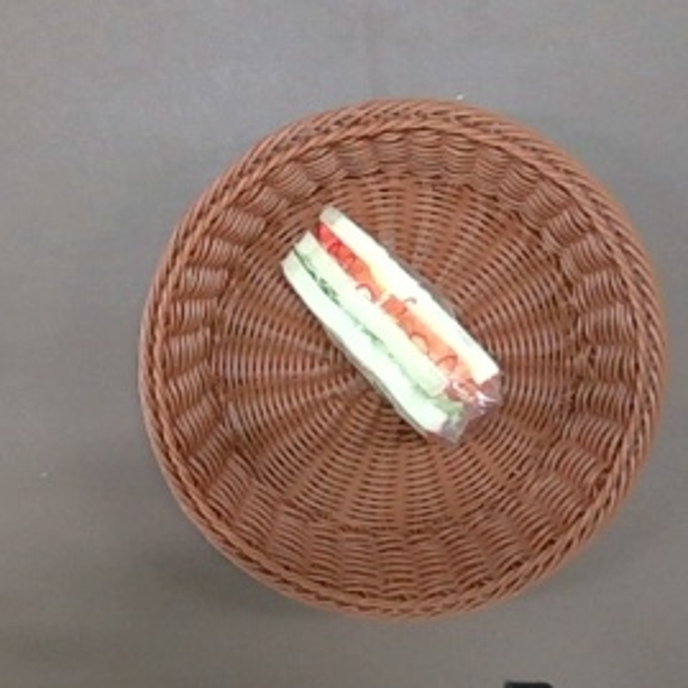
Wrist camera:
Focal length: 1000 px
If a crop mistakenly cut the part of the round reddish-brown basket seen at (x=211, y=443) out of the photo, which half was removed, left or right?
Left
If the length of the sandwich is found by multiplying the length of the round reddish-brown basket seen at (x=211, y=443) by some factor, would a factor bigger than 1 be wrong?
Yes
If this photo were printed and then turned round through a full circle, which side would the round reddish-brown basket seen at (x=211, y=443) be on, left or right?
Left
